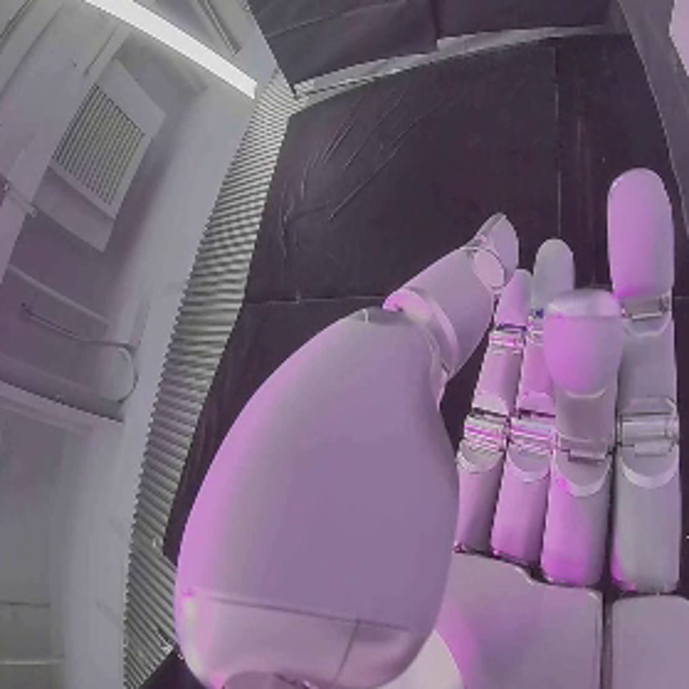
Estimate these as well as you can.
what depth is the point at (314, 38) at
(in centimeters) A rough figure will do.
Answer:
~113 centimeters
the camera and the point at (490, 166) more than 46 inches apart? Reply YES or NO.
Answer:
NO
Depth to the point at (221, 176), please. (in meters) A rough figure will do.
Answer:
~1.65 meters
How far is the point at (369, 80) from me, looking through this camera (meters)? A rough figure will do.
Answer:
~1.22 meters
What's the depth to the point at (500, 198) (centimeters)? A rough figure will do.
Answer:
~76 centimeters
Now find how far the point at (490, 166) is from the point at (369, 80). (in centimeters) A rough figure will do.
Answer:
~71 centimeters
